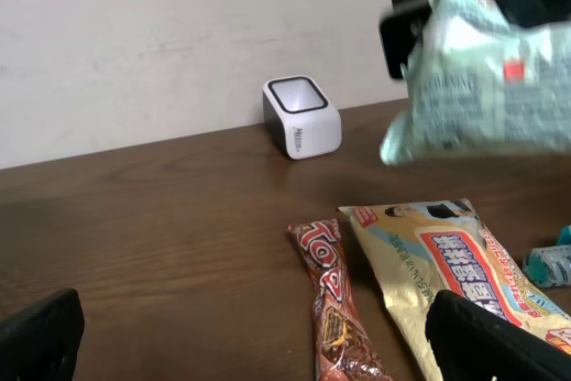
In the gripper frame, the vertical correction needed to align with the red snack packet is 14 centimetres down.
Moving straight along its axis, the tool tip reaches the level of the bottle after 16 centimetres.
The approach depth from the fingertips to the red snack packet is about 9 centimetres.
